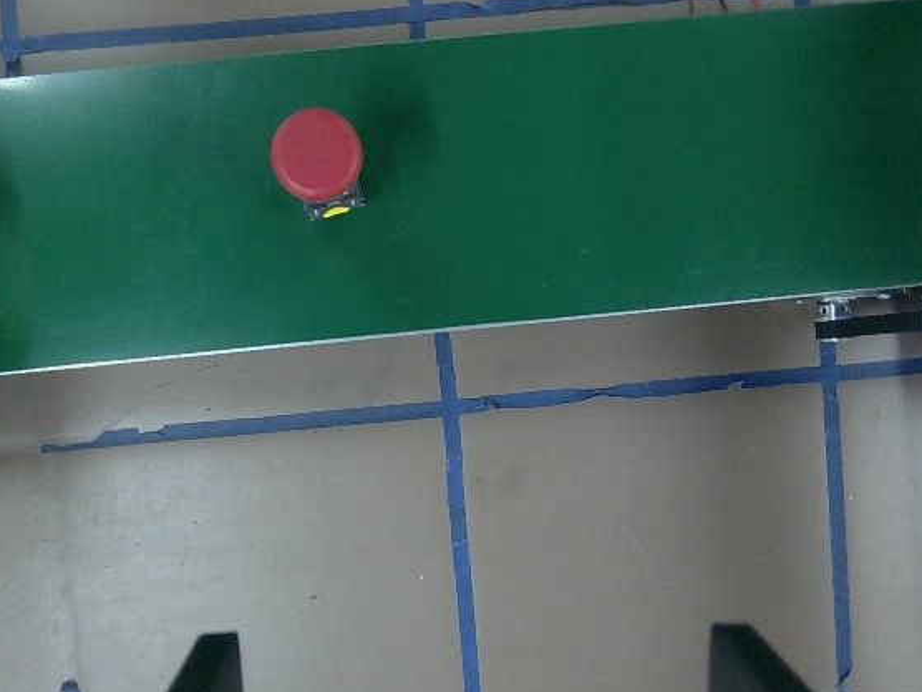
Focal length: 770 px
From the wrist camera view, how far is the red-capped button at (314, 153) from the fingertips? No need to be exact.
The red-capped button at (314, 153) lies roughly 24 cm from the fingertips.
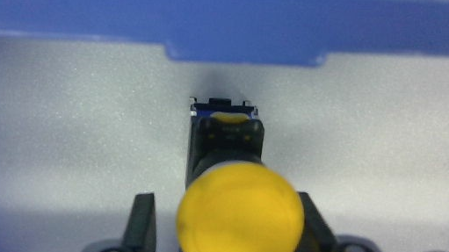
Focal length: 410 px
From the wrist camera view, how far is the yellow button at (240, 221) from the fingertips? No need to be exact.
The yellow button at (240, 221) lies roughly 4 cm from the fingertips.
